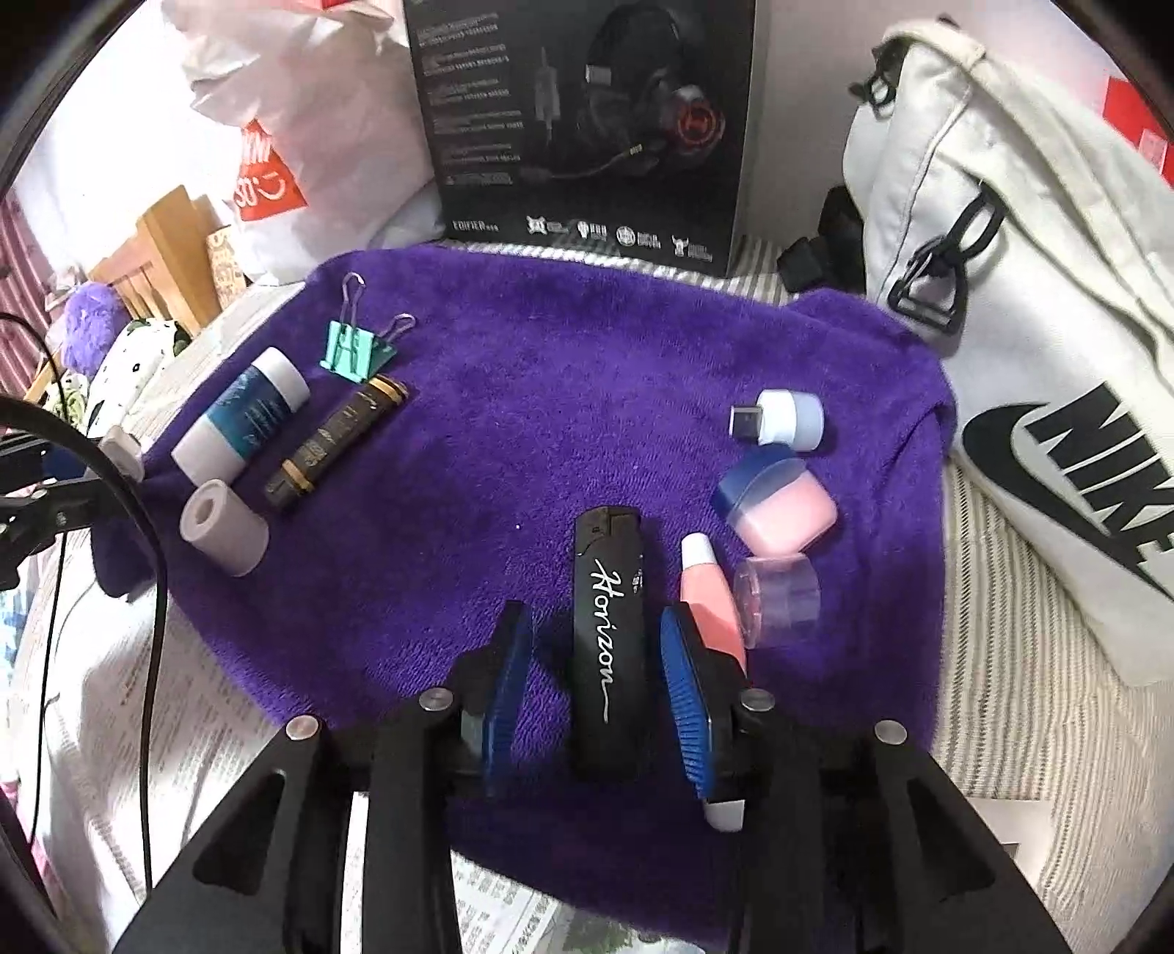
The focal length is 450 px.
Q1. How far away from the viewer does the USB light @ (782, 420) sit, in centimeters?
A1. I'd say 15.1 cm.

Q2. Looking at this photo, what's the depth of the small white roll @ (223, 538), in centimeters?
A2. The depth is 12.8 cm.

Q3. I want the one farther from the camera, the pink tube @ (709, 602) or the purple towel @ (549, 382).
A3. That would be the purple towel.

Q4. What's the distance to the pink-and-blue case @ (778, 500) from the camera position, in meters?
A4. 0.134 m.

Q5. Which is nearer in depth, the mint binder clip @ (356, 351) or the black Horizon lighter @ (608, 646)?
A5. Going with the black Horizon lighter.

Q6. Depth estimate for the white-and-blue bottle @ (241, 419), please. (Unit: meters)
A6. I'd say 0.157 m.

